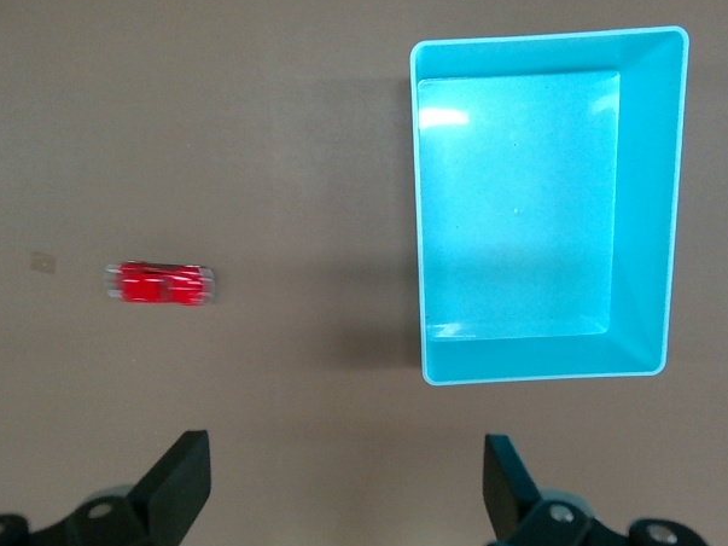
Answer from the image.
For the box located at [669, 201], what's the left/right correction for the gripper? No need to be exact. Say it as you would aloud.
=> Twenty-eight centimetres right.
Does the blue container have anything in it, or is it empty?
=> The blue container is empty.
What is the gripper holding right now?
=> Nothing
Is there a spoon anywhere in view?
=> No, there is no spoon in view.
